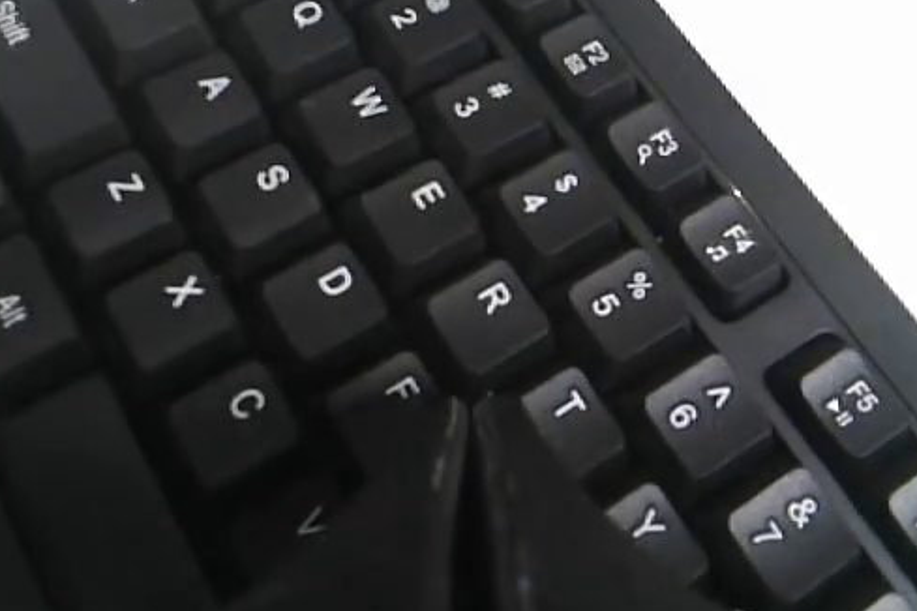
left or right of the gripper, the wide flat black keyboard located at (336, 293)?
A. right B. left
B
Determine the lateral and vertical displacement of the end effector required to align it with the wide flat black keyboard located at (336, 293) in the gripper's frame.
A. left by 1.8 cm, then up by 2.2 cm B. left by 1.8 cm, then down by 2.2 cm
A
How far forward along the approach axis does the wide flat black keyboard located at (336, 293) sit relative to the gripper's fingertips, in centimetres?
2.1 cm.
